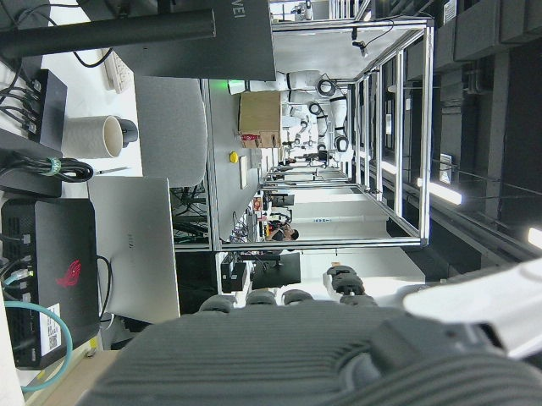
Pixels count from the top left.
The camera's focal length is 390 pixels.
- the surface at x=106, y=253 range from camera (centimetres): 88.1
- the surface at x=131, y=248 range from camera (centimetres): 87.1
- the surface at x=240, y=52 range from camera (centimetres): 73.4
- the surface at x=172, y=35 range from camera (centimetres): 59.2
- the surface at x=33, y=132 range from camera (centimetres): 69.8
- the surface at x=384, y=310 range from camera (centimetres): 10.8
